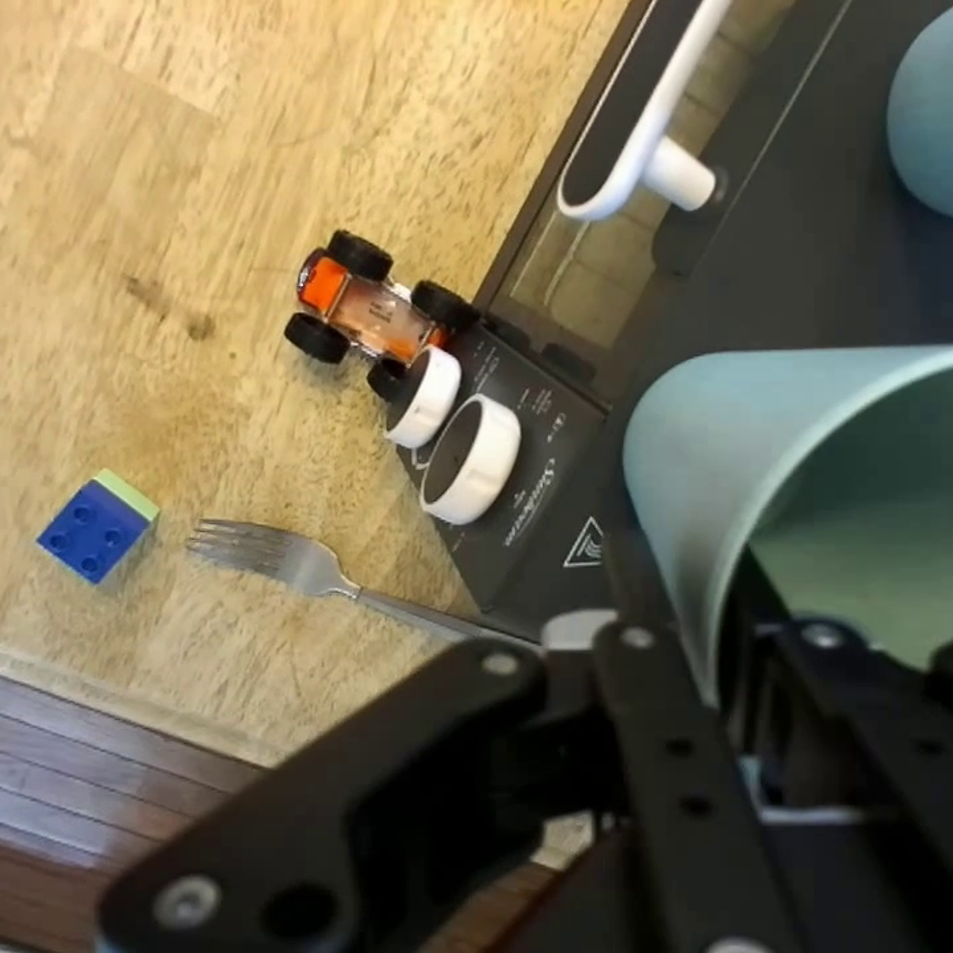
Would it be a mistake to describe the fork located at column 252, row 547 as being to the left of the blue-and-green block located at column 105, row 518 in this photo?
Yes.
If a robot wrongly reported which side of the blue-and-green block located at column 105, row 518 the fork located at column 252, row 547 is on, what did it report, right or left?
Left.
